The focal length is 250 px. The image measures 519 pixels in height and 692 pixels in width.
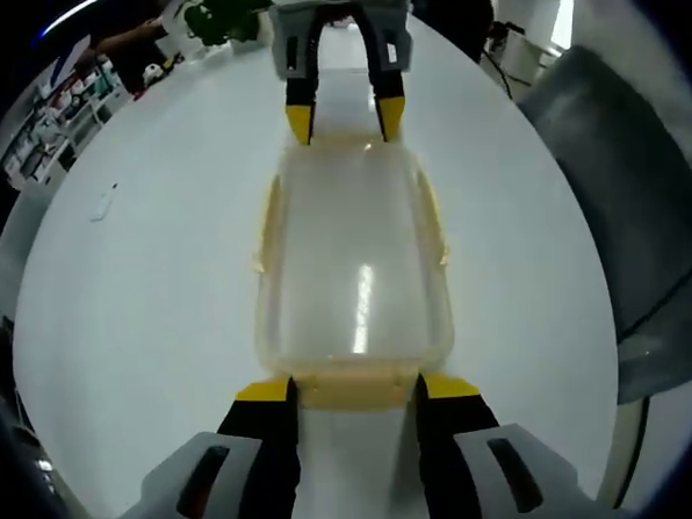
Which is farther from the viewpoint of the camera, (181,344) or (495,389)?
(181,344)

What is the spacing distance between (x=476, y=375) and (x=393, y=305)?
0.068 metres

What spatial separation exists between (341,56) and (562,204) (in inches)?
17.16

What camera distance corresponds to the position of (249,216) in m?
0.176

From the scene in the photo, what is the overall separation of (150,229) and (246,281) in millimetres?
134

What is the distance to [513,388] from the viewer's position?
11.1 cm

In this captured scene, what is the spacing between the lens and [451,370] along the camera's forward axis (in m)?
0.121

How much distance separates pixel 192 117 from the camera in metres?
0.276

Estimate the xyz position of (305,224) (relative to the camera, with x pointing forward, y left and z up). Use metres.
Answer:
(0.167, 0.028, 0.024)

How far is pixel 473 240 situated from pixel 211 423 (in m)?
0.214

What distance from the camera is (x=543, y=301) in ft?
0.438

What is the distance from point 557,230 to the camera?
15.9 cm

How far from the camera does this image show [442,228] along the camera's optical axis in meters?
0.163

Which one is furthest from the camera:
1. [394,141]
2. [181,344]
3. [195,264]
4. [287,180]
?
[394,141]

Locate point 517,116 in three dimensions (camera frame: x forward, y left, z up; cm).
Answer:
(24.6, -24.4, 20.9)

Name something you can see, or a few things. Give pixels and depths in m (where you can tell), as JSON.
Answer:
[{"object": "yellow end latch", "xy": [357, 383], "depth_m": 0.111}, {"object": "green plant", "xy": [222, 11]}, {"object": "clear plastic food container", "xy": [357, 262]}, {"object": "grey chair", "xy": [628, 216]}, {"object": "small white scrap", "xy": [102, 202]}, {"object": "round white table", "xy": [152, 310], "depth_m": 0.145}]

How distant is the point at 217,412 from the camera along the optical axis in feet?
0.375
